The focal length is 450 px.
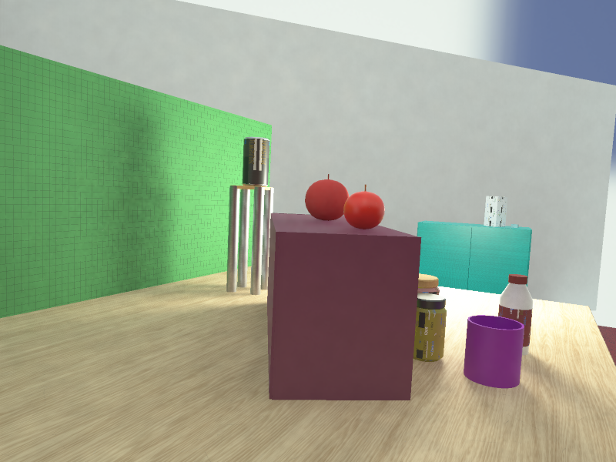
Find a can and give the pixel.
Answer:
(256, 162)

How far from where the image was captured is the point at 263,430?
48.8cm

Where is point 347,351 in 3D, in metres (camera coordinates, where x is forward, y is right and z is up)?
(0.565, 0.050, -0.151)

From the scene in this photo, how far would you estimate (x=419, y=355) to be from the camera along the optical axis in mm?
716

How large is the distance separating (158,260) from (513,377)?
88.4 centimetres

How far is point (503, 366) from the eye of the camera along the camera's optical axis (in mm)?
627

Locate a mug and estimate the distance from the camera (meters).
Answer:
(493, 351), 0.628 meters

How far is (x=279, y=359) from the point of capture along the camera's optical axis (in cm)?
55.7

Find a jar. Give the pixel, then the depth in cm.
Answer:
(430, 327), 70.8 cm

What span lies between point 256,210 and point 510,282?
59.8 centimetres

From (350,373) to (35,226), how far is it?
0.698 metres

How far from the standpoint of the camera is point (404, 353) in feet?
1.877

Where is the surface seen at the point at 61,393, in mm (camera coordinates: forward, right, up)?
(552, -302, -200)

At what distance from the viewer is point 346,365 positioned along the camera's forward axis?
566 mm

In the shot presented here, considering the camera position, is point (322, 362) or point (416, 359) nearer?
point (322, 362)

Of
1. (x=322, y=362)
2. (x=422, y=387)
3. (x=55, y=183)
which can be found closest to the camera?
(x=322, y=362)

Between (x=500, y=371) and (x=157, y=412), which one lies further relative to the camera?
(x=500, y=371)

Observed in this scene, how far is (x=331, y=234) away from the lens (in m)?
0.550

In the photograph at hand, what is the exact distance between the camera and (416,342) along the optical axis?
0.717m

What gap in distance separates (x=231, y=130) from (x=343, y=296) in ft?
3.213
